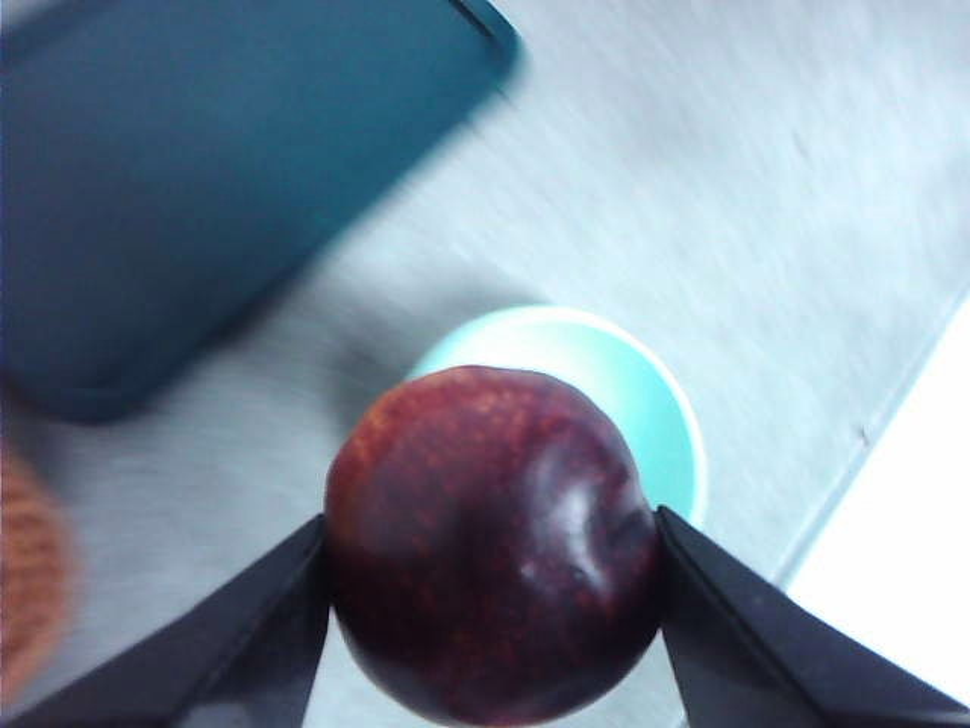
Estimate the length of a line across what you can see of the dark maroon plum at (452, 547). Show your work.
True size: about 5.0 cm
Opposite edges: (329, 553), (657, 539)
Size in the image = sqrt((657 - 329)^2 + (553 - 539)^2) = 328 px
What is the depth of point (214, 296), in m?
0.29
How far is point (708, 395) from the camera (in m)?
0.34
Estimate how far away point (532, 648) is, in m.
0.09
